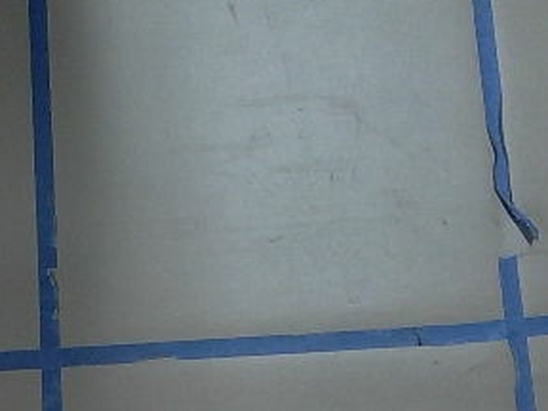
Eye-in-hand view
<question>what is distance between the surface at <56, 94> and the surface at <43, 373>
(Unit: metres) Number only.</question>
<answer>0.149</answer>
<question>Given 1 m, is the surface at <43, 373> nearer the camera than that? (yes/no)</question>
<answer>yes</answer>
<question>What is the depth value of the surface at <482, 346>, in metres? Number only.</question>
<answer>0.472</answer>
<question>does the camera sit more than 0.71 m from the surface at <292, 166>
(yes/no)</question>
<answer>no</answer>
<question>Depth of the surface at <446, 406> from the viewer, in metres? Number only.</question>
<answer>0.464</answer>
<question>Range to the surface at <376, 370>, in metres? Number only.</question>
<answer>0.463</answer>
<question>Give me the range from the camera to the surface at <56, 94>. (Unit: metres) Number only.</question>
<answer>0.466</answer>
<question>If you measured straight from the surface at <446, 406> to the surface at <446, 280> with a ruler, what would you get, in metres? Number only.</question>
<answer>0.065</answer>
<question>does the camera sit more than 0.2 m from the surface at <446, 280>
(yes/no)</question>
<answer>yes</answer>
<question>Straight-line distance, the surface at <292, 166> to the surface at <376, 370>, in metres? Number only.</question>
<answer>0.115</answer>
